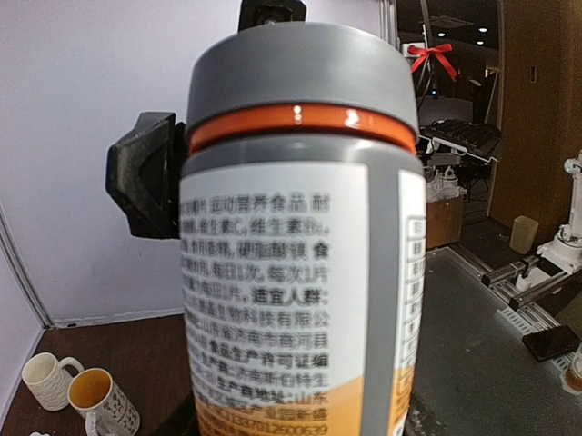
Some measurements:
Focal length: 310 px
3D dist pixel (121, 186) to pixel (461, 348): 65.2 cm
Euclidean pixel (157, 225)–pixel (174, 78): 56.1 cm
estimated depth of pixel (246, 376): 4.5 cm
